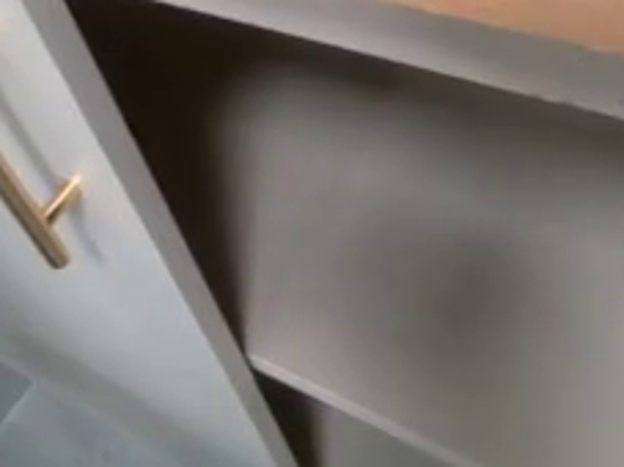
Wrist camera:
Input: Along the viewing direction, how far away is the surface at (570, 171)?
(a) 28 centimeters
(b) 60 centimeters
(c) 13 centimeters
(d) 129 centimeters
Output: (b) 60 centimeters
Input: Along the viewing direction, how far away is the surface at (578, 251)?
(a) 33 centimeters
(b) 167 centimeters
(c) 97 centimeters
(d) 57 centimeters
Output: (d) 57 centimeters
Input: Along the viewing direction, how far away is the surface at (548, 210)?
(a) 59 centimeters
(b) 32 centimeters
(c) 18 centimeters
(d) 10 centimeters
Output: (a) 59 centimeters
